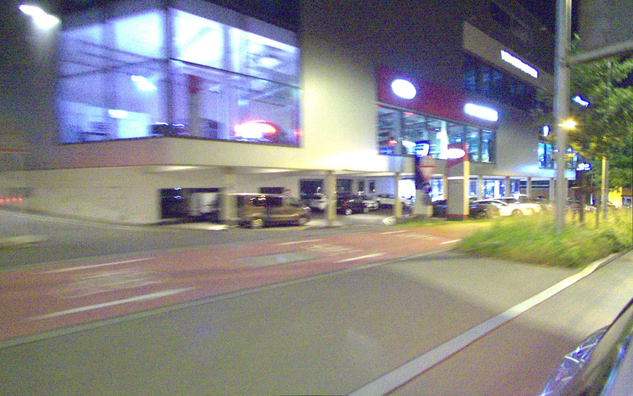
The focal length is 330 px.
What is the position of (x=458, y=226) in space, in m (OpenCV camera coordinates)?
(6.29, 1.33, 14.09)

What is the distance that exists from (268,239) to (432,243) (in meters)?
4.59

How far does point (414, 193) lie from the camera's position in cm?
2061

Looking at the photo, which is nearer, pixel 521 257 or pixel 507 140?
pixel 521 257

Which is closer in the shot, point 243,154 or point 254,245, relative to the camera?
point 254,245

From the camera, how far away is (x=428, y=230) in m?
12.1

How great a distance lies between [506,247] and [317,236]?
4919mm

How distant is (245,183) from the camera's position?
2704 centimetres

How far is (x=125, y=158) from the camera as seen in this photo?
1315cm

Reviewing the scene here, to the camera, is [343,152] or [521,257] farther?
[343,152]

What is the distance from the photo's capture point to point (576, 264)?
735 cm

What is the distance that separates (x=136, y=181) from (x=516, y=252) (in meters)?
21.3

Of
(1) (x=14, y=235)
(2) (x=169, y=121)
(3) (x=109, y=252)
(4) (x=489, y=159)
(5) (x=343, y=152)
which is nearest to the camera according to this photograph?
(3) (x=109, y=252)

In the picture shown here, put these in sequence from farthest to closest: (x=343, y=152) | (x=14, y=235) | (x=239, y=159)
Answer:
(x=343, y=152)
(x=239, y=159)
(x=14, y=235)

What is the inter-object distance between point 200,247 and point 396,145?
647 inches

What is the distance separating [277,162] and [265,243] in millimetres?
7481

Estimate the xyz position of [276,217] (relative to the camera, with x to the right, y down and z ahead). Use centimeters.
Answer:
(-209, 133, 1931)

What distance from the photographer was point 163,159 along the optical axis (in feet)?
40.7

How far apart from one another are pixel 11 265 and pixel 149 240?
3071 millimetres

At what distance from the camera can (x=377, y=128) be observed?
1956 cm

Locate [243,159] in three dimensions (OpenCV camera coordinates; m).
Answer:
(-3.01, -1.45, 14.21)

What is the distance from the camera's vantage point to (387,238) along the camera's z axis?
386 inches

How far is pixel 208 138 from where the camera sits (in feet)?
43.4
